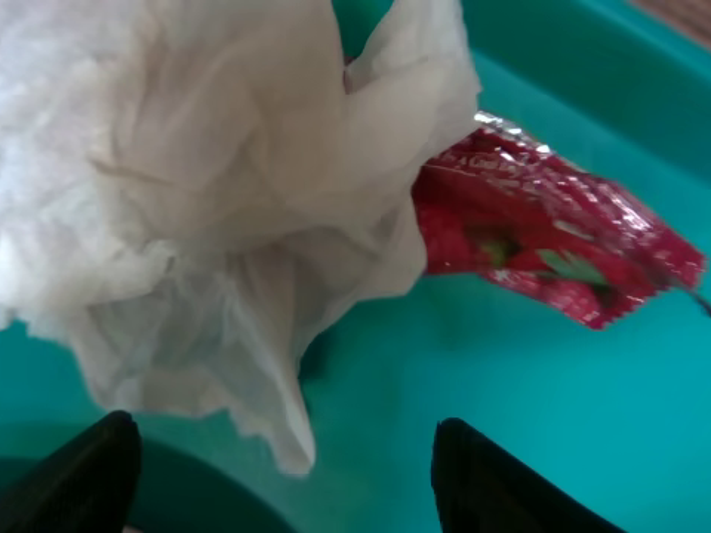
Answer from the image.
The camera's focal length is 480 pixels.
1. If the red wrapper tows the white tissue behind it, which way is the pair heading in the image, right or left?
Right.
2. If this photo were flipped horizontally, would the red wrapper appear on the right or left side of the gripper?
Left.
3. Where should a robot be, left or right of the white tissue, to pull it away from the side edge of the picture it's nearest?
Right.
